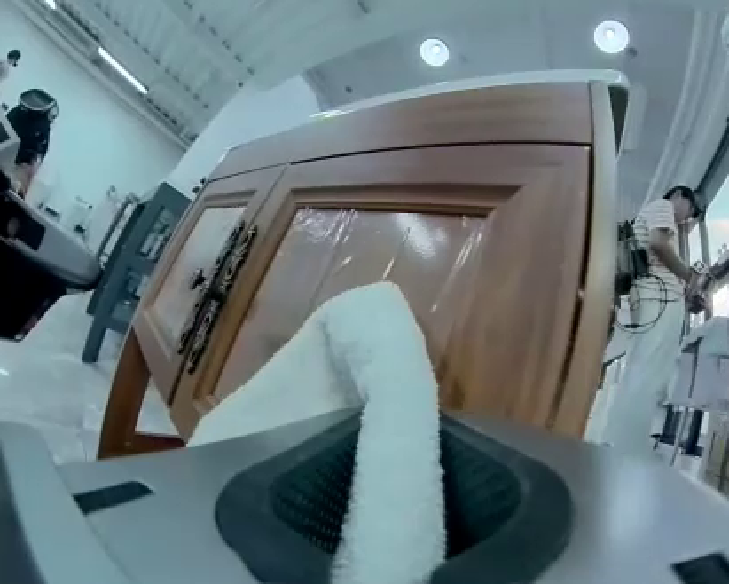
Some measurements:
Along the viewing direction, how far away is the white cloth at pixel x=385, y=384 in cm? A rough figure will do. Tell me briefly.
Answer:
It's about 10cm away.
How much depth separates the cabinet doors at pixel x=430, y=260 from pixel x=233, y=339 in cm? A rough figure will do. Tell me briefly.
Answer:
Pixel x=233, y=339 is farther by 7cm.
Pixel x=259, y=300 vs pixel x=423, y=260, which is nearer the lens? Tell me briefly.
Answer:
Looks like pixel x=423, y=260.
